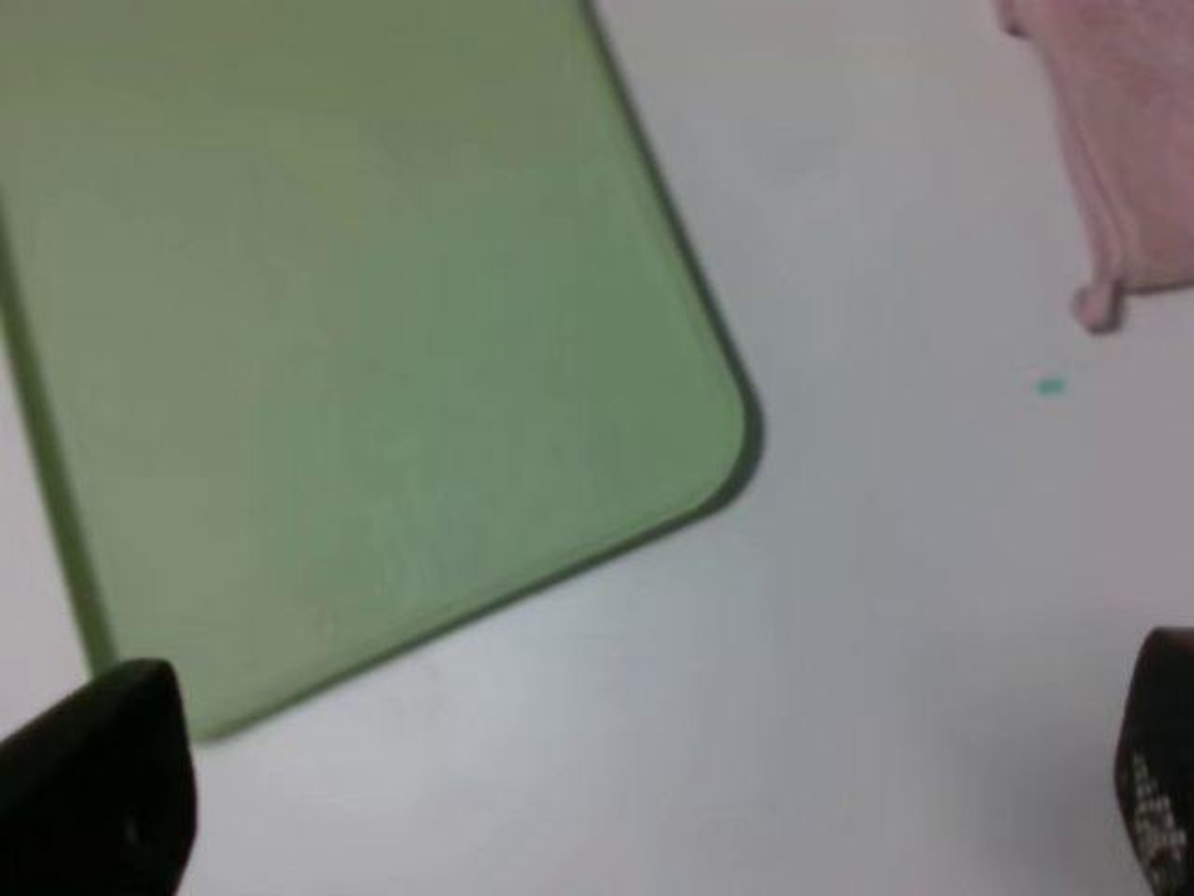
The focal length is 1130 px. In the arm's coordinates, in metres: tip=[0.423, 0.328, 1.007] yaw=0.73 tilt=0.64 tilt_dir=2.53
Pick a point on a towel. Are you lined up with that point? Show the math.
Towel: pixel (1116, 56)
Where the gripper would land if lowered straight down: (744, 712)
Error right in the picture ≈ 0.132 m
Error up in the picture ≈ 0.217 m
Picture right, in the arm's axes = (cos(yaw), sin(yaw)) = (cos(0.73), sin(0.73)) = (0.745, 0.667)
Picture up, in the arm's axes = (-sin(yaw), cos(yaw)) = (-0.667, 0.745)
Move = error right · picture right + error up · picture up = 0.132 · (0.745, 0.667) + 0.217 · (-0.667, 0.745) = (-0.046, 0.250) m
Goal = tip + move = (0.423, 0.328) + (-0.046, 0.250) = (0.377, 0.578) m
Length of the move = √((-0.046)² + 0.250²) = 0.254 m
Lined up (within 0.02 m)? 0.254 ≥ 0.02, so no
